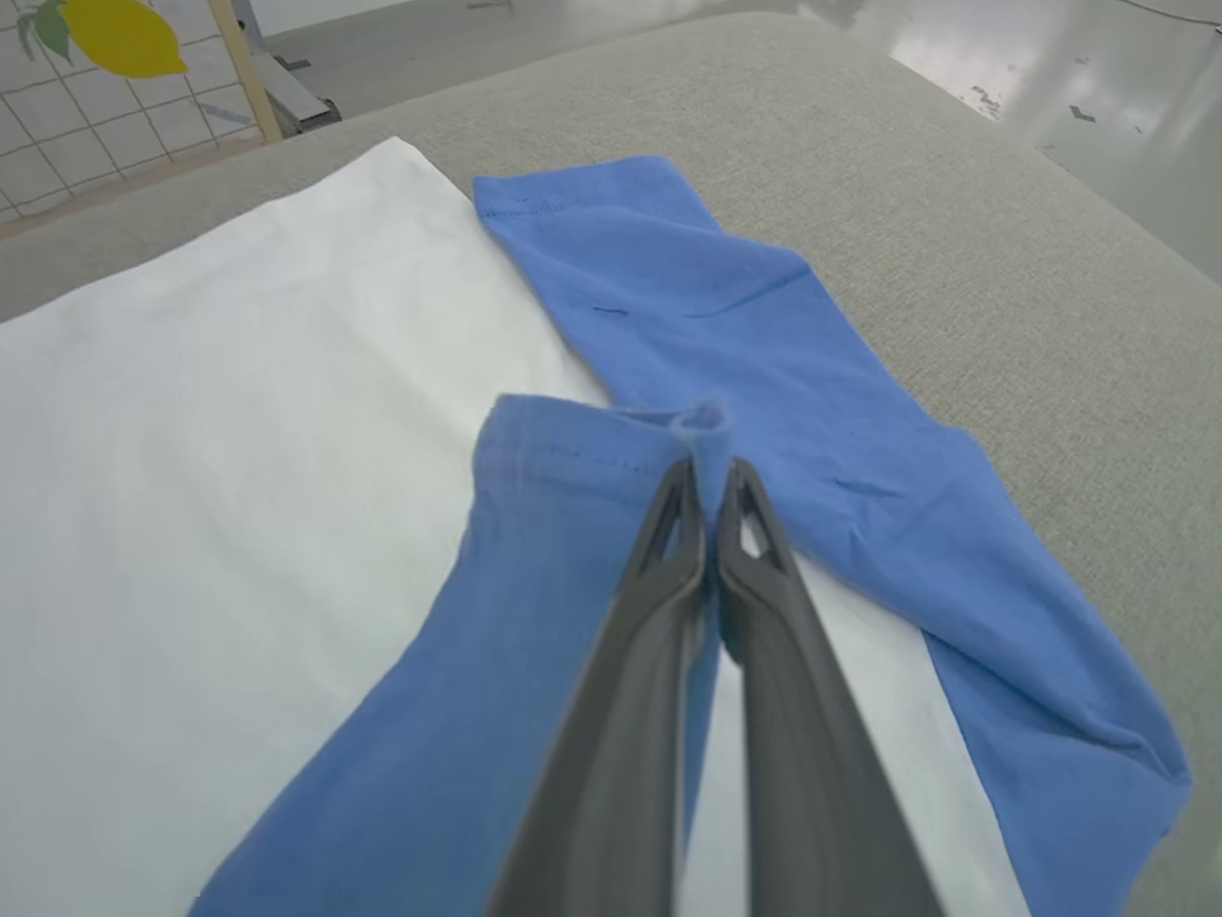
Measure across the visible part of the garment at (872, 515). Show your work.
Real size ≈ 31.9 cm
Edges: (586, 166), (1147, 852)
Size in the image = √((1147 − 586)² + (852 − 166)²) = 886 px
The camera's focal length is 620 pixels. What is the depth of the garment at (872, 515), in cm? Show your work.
Depth = focal length × real size / size in the image = 620 × 31.9 / 886 = 22.3 cm
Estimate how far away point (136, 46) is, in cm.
55.3
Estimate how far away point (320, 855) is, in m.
0.14
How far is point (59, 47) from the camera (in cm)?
51.5
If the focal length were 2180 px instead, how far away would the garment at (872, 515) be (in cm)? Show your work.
Depth = focal length × real size / size in the image = 2180 × 31.9 / 886 = 78.5 cm
